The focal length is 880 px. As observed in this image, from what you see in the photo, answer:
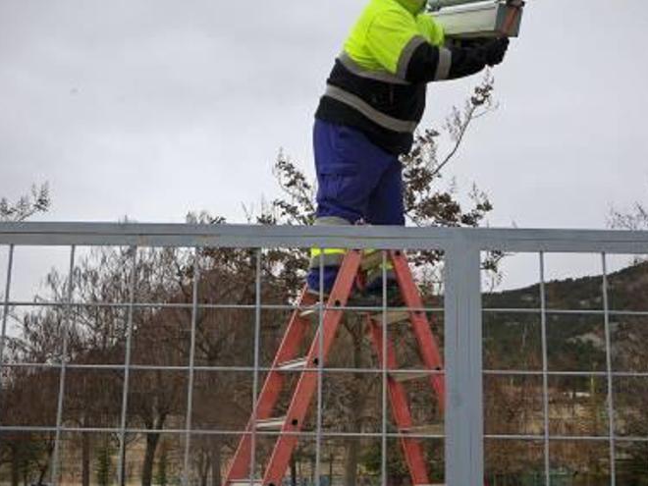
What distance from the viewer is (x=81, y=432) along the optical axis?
8.78ft

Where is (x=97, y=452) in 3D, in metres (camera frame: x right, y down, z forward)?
(-0.69, 0.64, 2.71)

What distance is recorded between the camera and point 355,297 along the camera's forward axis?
128 inches

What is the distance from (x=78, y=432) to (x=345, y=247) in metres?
0.98

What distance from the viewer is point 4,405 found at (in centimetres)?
277

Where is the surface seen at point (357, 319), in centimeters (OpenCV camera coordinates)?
(14, 31, 360)

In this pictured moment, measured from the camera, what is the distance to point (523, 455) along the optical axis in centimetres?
284

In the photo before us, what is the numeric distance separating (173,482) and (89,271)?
2.36 ft

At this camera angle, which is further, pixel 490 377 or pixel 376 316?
pixel 376 316

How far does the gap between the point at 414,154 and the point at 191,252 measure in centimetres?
493

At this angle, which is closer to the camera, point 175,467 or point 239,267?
point 175,467

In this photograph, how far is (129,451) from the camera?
8.81ft

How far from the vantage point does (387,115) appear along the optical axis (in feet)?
11.5

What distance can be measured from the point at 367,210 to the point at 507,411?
1103mm

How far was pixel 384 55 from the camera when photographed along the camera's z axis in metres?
3.35

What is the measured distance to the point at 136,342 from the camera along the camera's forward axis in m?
2.83

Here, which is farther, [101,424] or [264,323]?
[264,323]

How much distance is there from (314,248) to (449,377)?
1.98ft

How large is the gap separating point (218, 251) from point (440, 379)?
94 centimetres

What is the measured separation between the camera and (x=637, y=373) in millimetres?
2720

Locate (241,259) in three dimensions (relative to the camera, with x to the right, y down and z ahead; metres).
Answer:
(-0.32, 0.06, 3.39)
